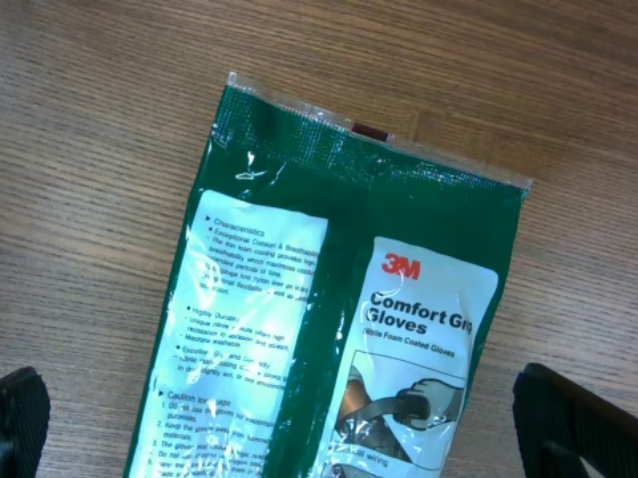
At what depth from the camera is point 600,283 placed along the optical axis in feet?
0.699

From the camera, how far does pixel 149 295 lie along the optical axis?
0.170 metres

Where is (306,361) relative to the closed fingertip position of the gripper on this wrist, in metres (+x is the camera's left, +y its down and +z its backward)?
(-0.002, 0.015, -0.076)

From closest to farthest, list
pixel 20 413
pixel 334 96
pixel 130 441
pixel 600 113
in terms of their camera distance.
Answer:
pixel 20 413
pixel 130 441
pixel 334 96
pixel 600 113

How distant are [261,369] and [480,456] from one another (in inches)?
4.43

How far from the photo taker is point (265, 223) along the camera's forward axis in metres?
0.167

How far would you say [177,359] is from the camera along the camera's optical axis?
0.159 meters

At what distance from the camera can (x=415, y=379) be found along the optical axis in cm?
17.8

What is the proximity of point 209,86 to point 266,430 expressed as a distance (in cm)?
14.1

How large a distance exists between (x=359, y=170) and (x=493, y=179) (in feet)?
0.208

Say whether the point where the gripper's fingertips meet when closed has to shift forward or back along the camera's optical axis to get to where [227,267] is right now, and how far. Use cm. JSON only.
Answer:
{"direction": "forward", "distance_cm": 6.8}

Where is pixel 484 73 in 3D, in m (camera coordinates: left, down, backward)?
(-0.075, -0.075, -0.201)

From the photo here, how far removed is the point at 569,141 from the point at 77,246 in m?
0.224

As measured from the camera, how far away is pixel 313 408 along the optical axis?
0.171m

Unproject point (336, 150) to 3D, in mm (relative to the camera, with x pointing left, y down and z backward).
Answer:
(-7, -36, -176)

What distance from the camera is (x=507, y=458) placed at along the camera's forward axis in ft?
0.666

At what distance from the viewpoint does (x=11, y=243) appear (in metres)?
0.160

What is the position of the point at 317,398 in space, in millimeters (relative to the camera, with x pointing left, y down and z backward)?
(1, 64, -171)

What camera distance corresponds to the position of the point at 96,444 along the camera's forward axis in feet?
0.544

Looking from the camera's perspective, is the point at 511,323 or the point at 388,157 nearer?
the point at 388,157

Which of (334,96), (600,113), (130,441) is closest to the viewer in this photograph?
(130,441)

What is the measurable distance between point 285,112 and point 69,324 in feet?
0.395

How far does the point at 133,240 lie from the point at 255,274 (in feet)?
0.171

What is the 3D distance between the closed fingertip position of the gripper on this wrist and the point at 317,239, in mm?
83

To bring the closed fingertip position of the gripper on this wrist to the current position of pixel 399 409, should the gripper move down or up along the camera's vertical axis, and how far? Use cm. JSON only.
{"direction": "down", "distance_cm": 3.5}

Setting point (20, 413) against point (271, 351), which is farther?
point (271, 351)

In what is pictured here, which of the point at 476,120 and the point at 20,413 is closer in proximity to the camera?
the point at 20,413
